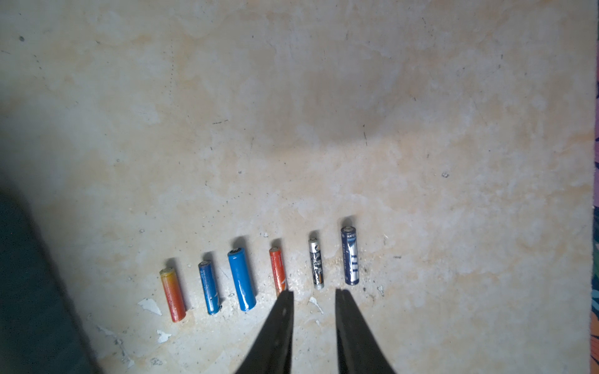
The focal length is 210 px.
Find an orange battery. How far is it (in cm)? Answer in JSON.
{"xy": [175, 303], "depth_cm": 17.5}
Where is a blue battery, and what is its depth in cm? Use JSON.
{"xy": [238, 261], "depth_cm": 17.4}
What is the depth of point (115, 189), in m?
0.170
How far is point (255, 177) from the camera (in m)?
0.181
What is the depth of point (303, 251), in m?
0.193
